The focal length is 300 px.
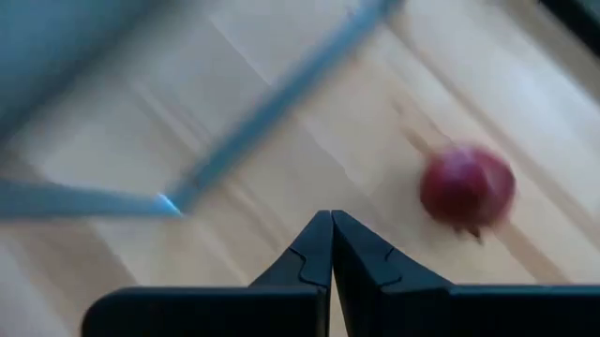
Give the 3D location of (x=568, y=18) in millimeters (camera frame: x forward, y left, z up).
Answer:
(209, -182, 105)

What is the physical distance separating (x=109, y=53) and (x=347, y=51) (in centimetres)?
15.5

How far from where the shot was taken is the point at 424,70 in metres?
0.204

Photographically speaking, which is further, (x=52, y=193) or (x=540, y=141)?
(x=540, y=141)

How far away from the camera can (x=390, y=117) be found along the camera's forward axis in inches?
7.80

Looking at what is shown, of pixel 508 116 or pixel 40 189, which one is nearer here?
pixel 40 189

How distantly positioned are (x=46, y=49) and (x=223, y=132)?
0.126 m

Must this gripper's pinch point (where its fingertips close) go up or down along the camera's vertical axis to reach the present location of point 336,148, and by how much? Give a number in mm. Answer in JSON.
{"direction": "up", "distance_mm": 32}

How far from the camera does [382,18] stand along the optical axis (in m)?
0.207

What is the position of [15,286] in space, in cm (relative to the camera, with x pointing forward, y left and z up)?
(17.1, 16.5, -6.7)

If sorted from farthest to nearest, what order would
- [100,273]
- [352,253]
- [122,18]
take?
[122,18]
[100,273]
[352,253]

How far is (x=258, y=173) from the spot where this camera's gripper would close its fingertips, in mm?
90

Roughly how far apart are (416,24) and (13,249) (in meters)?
0.287

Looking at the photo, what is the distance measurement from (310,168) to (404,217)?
0.216 feet

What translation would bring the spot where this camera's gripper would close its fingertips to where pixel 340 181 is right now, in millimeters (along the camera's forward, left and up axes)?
(81, -11, 11)

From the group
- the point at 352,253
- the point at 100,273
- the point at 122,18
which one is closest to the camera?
the point at 352,253

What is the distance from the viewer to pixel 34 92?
18.8cm

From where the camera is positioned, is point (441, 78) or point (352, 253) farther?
point (441, 78)

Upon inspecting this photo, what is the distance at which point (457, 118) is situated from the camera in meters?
0.201

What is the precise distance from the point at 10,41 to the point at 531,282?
14.20 inches

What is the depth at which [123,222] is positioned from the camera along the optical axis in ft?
0.589

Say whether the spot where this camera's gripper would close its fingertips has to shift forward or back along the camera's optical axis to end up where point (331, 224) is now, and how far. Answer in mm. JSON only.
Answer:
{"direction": "back", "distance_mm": 19}

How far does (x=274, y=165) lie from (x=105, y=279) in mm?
118

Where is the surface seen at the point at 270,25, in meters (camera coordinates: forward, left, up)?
(0.202, 0.024, 0.096)

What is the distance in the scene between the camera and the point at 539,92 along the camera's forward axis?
207 mm

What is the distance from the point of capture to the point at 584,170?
0.660 ft

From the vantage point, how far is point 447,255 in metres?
0.188
